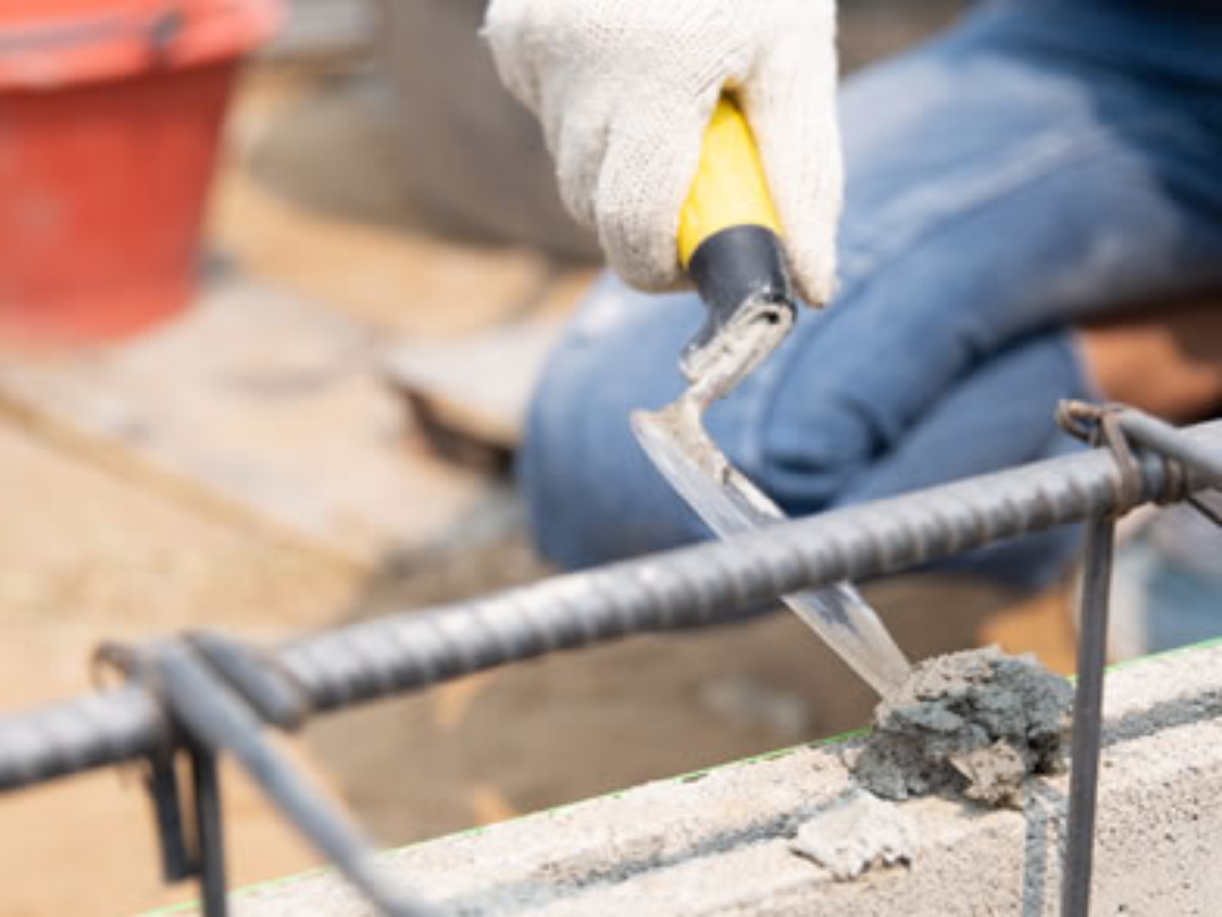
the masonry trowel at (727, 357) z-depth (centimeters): 90.1
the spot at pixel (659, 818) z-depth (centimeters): 84.5
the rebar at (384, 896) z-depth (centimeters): 63.1
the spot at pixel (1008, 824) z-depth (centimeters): 85.4
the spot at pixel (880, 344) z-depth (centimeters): 113.0
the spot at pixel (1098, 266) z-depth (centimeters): 118.4
